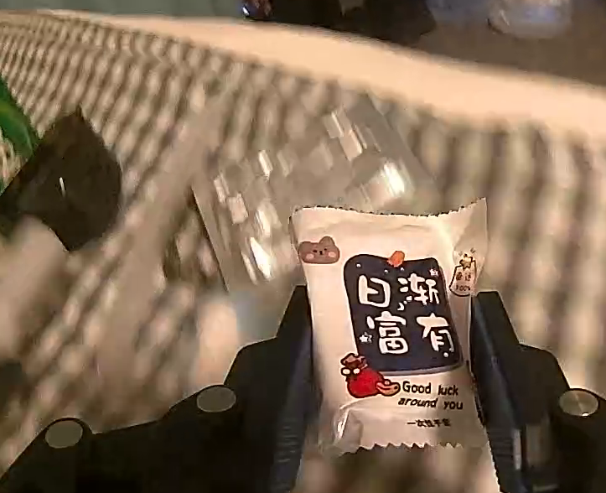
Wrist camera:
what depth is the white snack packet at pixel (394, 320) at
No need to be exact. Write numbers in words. four inches
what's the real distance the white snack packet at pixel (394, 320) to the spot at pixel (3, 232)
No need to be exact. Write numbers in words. eight inches
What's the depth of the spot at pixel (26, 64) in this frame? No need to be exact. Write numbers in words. fifteen inches
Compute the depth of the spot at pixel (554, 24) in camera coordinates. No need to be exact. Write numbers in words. forty-four inches
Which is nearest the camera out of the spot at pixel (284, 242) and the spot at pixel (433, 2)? the spot at pixel (284, 242)
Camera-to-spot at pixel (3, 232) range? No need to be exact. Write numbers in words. nine inches
